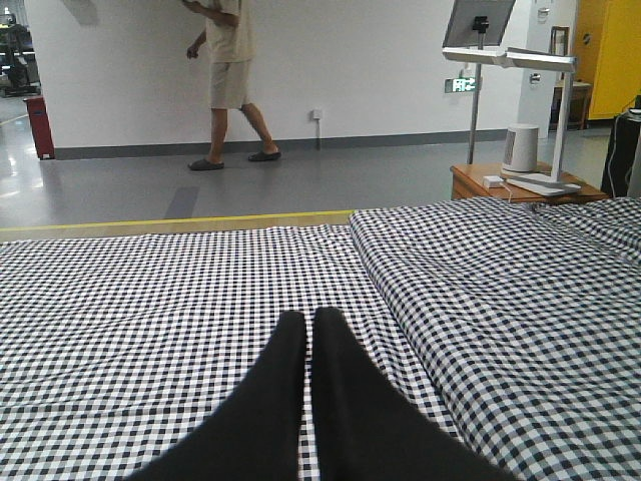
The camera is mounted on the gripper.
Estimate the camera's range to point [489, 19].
approximately 214 cm
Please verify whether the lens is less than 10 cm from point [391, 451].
yes
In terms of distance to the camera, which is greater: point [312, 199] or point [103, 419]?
point [312, 199]
